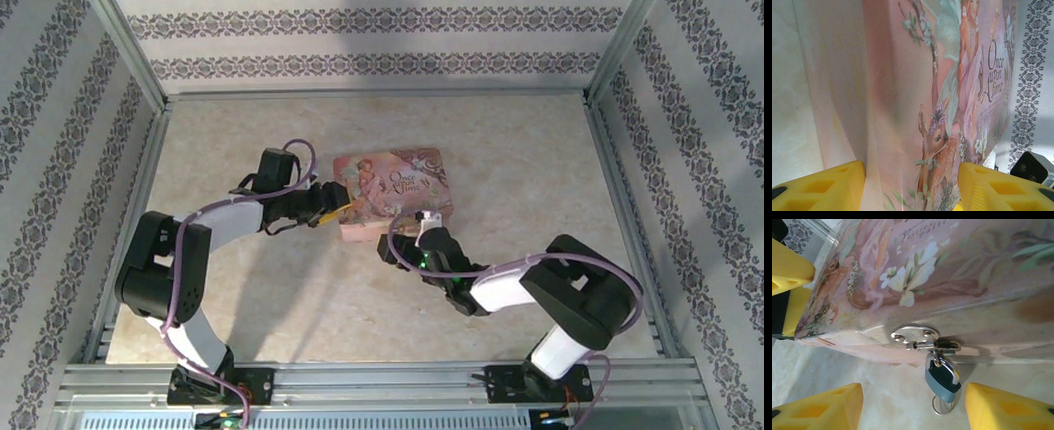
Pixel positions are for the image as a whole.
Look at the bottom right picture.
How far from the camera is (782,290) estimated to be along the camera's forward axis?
0.124 metres

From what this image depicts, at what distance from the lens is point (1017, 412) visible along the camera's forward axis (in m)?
0.069

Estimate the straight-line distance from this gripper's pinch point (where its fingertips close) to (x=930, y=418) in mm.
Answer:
55

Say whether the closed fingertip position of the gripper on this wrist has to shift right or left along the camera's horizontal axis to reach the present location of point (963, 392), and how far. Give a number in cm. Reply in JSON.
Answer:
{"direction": "right", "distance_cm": 3.6}

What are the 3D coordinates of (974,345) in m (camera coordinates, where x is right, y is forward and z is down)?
(0.030, 0.083, 0.009)

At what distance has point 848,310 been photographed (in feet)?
0.322

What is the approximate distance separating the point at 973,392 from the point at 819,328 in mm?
100

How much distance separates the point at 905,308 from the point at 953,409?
0.308 ft

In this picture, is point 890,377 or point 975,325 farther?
point 890,377

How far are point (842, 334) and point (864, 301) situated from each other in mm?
22

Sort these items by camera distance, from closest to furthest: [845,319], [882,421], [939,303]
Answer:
[939,303] < [845,319] < [882,421]

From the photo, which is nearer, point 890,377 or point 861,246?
point 861,246

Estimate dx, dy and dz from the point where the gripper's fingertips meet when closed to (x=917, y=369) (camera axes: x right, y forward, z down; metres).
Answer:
(0.004, 0.065, 0.004)

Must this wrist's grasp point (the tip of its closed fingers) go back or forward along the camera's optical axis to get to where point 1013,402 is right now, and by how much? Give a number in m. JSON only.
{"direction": "back", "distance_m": 0.022}

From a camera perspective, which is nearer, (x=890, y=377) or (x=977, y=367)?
(x=977, y=367)

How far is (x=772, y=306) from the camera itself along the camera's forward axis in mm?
175

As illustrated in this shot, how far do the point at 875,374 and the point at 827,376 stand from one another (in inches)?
4.12

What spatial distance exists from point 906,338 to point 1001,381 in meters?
0.078

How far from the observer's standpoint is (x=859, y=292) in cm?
10.0

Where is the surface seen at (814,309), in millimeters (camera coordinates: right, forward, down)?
(-78, 136, -13)

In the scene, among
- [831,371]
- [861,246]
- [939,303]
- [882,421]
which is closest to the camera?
[939,303]

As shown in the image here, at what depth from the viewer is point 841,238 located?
0.560 ft

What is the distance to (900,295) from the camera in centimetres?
7.3

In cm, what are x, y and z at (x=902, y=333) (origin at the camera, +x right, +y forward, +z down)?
(-0.5, 7.2, 0.3)

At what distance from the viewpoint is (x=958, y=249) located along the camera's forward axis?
0.061 metres

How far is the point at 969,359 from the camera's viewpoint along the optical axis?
0.383 ft
